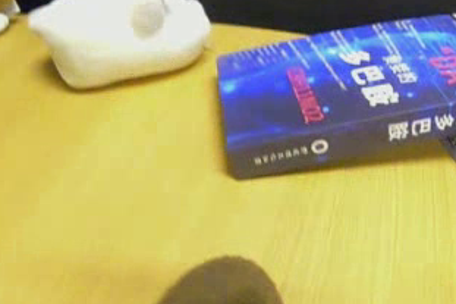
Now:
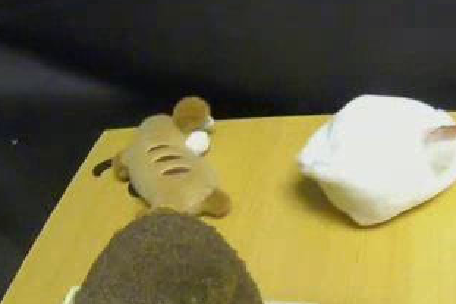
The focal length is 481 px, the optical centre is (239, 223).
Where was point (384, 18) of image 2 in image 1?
out of view
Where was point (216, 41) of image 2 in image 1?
out of view
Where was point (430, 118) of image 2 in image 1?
out of view
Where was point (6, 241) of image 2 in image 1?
out of view
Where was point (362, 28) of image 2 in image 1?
out of view
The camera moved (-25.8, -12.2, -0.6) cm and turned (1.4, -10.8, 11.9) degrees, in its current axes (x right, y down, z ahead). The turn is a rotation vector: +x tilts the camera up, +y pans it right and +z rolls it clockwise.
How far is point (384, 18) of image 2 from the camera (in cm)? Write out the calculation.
Match in image 1: out of view, so can't triangulate
Depth by eye ~ 60.8 cm
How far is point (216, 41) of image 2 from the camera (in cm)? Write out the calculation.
Match in image 1: out of view, so can't triangulate
Depth by eye ~ 70.3 cm
